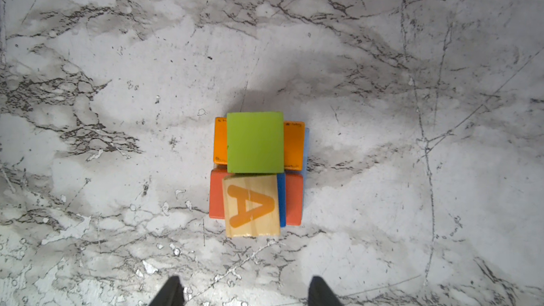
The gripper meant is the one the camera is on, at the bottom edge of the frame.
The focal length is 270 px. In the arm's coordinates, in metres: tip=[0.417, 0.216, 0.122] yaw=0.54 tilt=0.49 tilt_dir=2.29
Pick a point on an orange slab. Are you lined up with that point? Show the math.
Orange slab: at (293, 179)
Going straight down, the gripper lands at: (258, 215)
Gap right in the image ~ 0.024 m
Gap up in the image ~ 0.030 m
Image right, in the arm's axes = (cos(yaw), sin(yaw)) = (cos(0.54), sin(0.54)) = (0.858, 0.514)
Image up, in the arm's axes = (-sin(yaw), cos(yaw)) = (-0.514, 0.858)
Move = gap right * image right + gap up * image up = 0.024 * (0.858, 0.514) + 0.030 * (-0.514, 0.858) = (0.005, 0.038) m
Target = tip + move = (0.417, 0.216) + (0.005, 0.038) = (0.422, 0.254) m
Distance to move = sqrt(0.005**2 + 0.038**2) = 0.038 m
Lined up (within 0.02 m)? 0.038 >= 0.02, so no
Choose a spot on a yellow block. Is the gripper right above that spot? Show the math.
Yellow block: at (251, 194)
Going straight down, the gripper lands at: (258, 215)
Gap right in the image ~ -0.001 m
Gap up in the image ~ 0.025 m
Image right, in the arm's axes = (cos(yaw), sin(yaw)) = (cos(0.54), sin(0.54)) = (0.858, 0.514)
Image up, in the arm's axes = (-sin(yaw), cos(yaw)) = (-0.514, 0.858)
Move = gap right * image right + gap up * image up = -0.001 * (0.858, 0.514) + 0.025 * (-0.514, 0.858) = (-0.014, 0.021) m
Target = tip + move = (0.417, 0.216) + (-0.014, 0.021) = (0.403, 0.237) m
Distance to move = sqrt((-0.014)**2 + 0.021**2) = 0.025 m
Lined up (within 0.02 m)? 0.025 >= 0.02, so no
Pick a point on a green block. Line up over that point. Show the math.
Green block: at (254, 129)
Going straight down, the gripper lands at: (258, 215)
Gap right in the image ~ 0.000 m
Gap up in the image ~ 0.057 m
Image right, in the arm's axes = (cos(yaw), sin(yaw)) = (cos(0.54), sin(0.54)) = (0.858, 0.514)
Image up, in the arm's axes = (-sin(yaw), cos(yaw)) = (-0.514, 0.858)
Move = gap right * image right + gap up * image up = 0.000 * (0.858, 0.514) + 0.057 * (-0.514, 0.858) = (-0.029, 0.049) m
Target = tip + move = (0.417, 0.216) + (-0.029, 0.049) = (0.388, 0.265) m
Distance to move = sqrt((-0.029)**2 + 0.049**2) = 0.057 m
Already lined up (within 0.02 m)? 0.057 >= 0.02, so no
